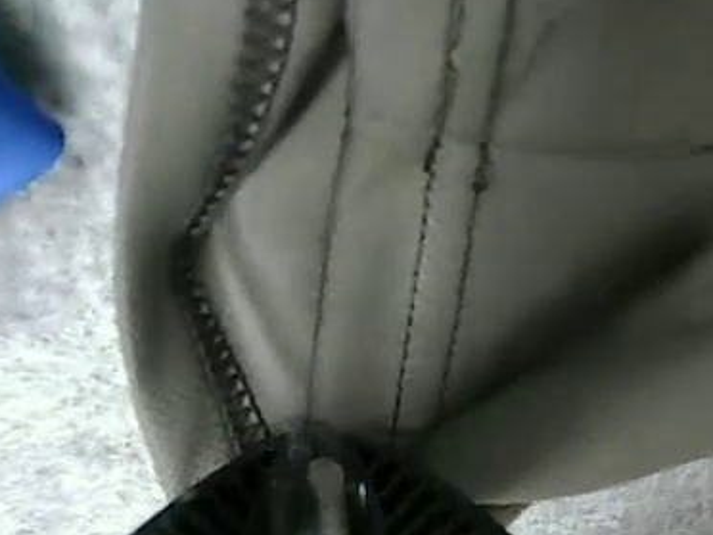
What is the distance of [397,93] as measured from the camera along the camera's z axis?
0.454ft

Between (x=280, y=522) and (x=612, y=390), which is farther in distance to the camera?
(x=612, y=390)

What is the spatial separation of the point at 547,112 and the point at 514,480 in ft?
0.234

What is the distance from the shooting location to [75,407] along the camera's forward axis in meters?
0.186

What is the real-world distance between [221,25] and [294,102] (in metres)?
0.016

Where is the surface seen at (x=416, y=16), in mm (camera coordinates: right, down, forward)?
(9, -36, 129)

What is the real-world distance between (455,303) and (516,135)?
0.108ft

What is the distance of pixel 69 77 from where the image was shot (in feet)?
0.459

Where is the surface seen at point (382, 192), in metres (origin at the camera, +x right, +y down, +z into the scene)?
(0.004, -0.013, 0.148)

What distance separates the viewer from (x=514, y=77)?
0.468 ft

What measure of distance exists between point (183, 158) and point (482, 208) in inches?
2.11

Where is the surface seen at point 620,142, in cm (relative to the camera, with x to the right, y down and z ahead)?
(4.6, -2.2, 15.3)

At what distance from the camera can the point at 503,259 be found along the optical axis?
160 millimetres

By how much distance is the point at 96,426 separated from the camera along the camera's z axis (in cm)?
19.1

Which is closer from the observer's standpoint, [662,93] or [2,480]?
[662,93]

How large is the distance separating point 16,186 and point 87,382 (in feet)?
0.200

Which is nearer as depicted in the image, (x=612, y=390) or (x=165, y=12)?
(x=165, y=12)

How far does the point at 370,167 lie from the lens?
0.144 metres

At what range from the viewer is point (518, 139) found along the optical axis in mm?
150

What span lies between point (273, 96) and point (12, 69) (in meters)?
0.041

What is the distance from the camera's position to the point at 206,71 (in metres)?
0.126
